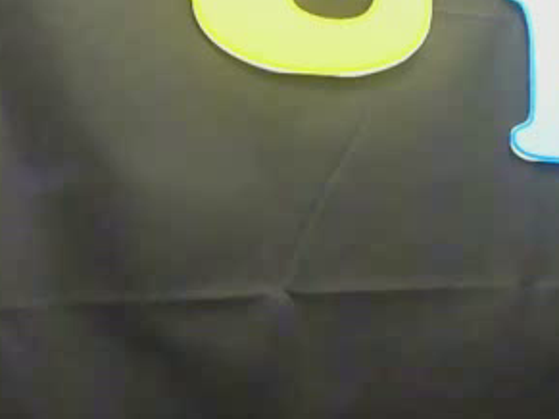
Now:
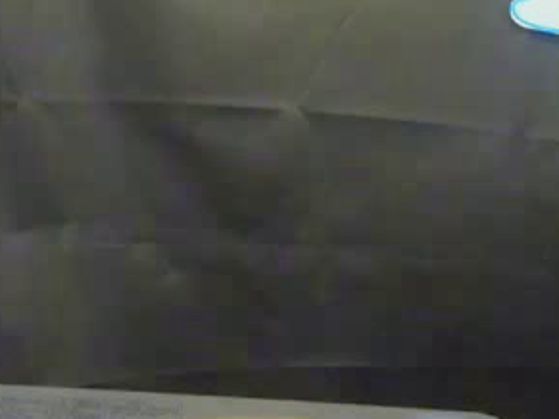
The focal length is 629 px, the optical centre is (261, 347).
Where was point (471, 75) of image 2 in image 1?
[472, 226]
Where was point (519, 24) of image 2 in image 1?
[521, 156]
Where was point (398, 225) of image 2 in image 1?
[403, 405]
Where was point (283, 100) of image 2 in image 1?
[266, 282]
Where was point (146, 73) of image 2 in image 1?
[109, 265]
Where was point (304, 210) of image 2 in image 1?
[299, 400]
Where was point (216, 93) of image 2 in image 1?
[189, 281]
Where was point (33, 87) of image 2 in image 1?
out of view
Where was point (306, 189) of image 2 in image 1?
[299, 378]
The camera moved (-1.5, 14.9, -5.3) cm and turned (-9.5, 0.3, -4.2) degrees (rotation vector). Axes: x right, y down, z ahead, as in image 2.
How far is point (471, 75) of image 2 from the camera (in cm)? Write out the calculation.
Same point in image 1: (472, 226)
Lens distortion: too large to triangulate
Depth ≈ 70.6 cm
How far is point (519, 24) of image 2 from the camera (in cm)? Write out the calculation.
Same point in image 1: (521, 156)
Lens distortion: too large to triangulate
Depth ≈ 67.4 cm
